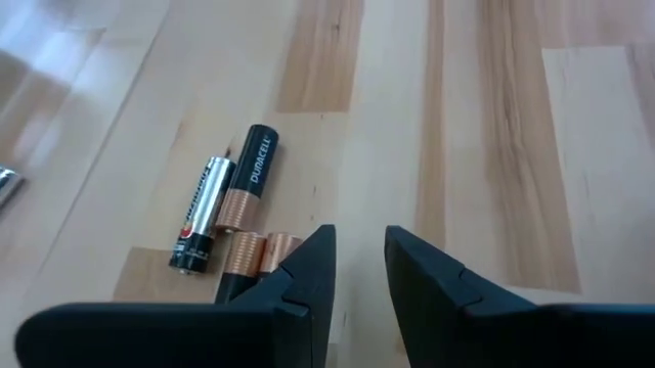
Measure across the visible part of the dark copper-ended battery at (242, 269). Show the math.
Real size ≈ 1.2 cm
Opposite edges: (225, 265), (256, 273)
Size in the image = sqrt((256 - 225)^2 + (273 - 265)^2) = 32 px
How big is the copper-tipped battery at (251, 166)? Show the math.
Real size ≈ 4.7 cm
Opposite edges: (232, 230), (264, 126)
Size in the image = sqrt((264 - 232)^2 + (230 - 126)^2) = 109 px
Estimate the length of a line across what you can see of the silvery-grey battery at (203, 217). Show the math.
Real size ≈ 4.8 cm
Opposite edges: (185, 272), (223, 158)
Size in the image = sqrt((223 - 185)^2 + (272 - 158)^2) = 120 px
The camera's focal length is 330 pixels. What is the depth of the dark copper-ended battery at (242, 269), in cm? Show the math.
Distance = focal length * real size / size in the image = 330 * 1.2 / 32 = 12.4 cm
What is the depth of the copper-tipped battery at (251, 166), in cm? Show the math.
Distance = focal length * real size / size in the image = 330 * 4.7 / 109 = 14.2 cm
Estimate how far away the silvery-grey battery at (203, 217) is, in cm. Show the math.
Distance = focal length * real size / size in the image = 330 * 4.8 / 120 = 13.2 cm
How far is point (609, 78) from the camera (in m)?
0.139
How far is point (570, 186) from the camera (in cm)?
12.3
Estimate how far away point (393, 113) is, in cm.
15.1
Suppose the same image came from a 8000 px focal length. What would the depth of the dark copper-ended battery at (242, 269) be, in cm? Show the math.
Distance = focal length * real size / size in the image = 8000 * 1.2 / 32 = 300.0 cm
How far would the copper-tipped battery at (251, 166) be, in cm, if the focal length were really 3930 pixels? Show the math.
Distance = focal length * real size / size in the image = 3930 * 4.7 / 109 = 169.5 cm
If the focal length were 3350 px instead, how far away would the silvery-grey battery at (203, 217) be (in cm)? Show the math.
Distance = focal length * real size / size in the image = 3350 * 4.8 / 120 = 134.0 cm
